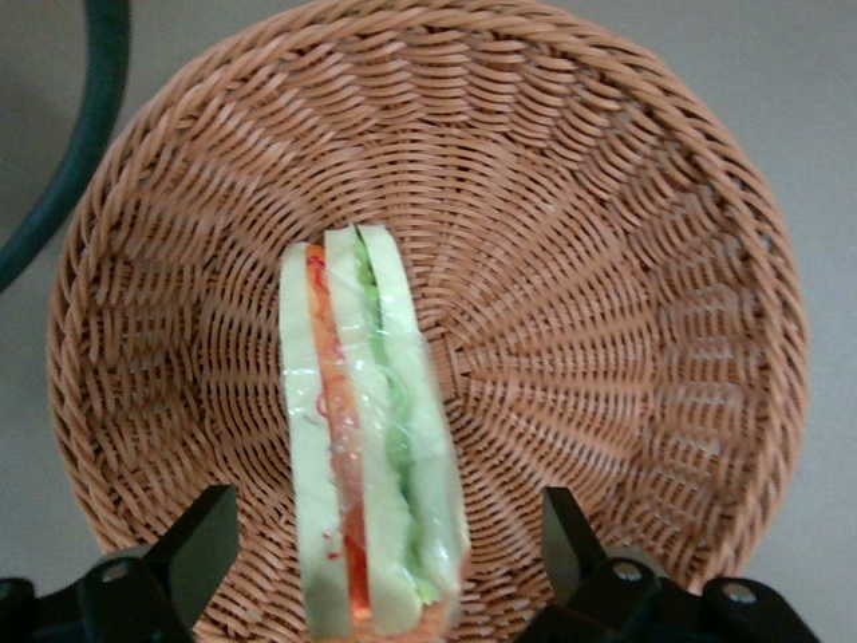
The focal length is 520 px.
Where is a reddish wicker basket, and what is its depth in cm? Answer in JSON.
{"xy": [643, 256], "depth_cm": 23.0}
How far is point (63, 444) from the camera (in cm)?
20.8
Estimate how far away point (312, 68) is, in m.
0.195
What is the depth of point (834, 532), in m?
0.264
